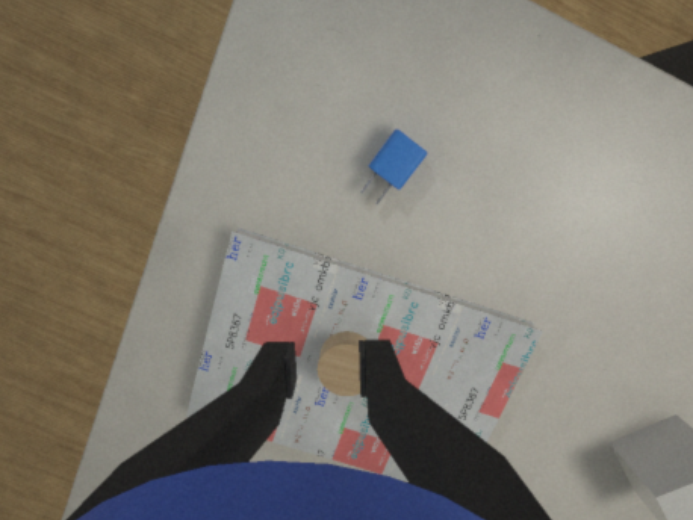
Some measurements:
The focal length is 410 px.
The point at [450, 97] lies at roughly 0.266 m from the camera.
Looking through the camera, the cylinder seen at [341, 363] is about 0.279 m away.
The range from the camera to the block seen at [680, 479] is 0.278 m.
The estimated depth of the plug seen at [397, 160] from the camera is 0.260 m.
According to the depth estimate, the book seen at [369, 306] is 0.289 m from the camera.
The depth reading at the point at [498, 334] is 0.291 m.
